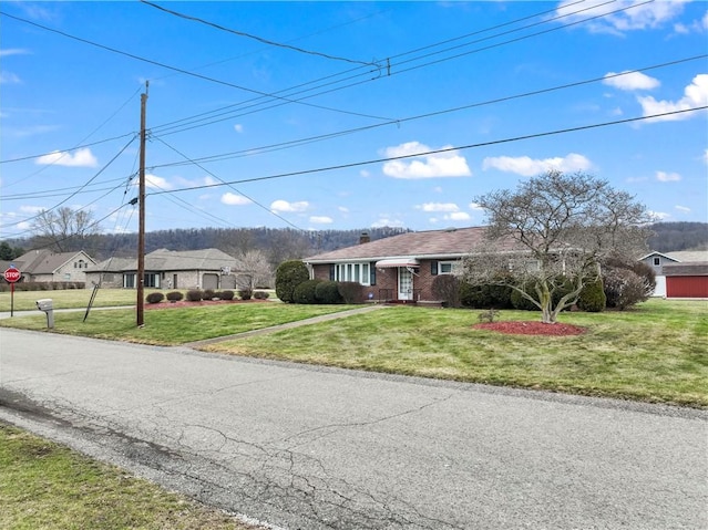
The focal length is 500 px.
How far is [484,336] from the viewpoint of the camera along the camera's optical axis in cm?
1260

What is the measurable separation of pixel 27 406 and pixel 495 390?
7268mm

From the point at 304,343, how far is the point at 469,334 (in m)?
4.39

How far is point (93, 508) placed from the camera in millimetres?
3841

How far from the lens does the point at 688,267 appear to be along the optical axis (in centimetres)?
4215

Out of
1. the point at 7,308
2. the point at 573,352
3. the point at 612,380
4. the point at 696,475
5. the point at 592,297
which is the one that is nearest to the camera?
the point at 696,475

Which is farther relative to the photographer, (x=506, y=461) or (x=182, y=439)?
(x=182, y=439)

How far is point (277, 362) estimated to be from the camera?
11.2 metres

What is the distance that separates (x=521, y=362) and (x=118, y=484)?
764 cm

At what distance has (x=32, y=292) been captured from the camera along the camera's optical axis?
51.4 meters

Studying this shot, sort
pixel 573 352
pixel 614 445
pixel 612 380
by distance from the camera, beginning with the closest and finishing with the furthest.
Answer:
pixel 614 445
pixel 612 380
pixel 573 352

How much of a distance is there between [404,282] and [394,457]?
70.7ft

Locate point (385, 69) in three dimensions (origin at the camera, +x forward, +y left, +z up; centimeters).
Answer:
(1371, -85, 537)

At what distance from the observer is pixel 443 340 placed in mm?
12681

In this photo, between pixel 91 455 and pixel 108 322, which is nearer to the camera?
pixel 91 455

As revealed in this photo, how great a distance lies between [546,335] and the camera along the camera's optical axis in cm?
1219

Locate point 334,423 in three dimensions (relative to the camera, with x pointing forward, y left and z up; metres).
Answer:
(6.22, 0.25, -1.97)

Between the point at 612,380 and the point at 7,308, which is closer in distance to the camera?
the point at 612,380

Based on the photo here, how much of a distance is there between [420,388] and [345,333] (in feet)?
22.4

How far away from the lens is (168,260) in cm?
6048

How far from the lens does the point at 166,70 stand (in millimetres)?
15910

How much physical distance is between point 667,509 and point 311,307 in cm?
2049

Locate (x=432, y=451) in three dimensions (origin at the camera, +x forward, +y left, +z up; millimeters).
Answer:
(5082, -800, -1904)
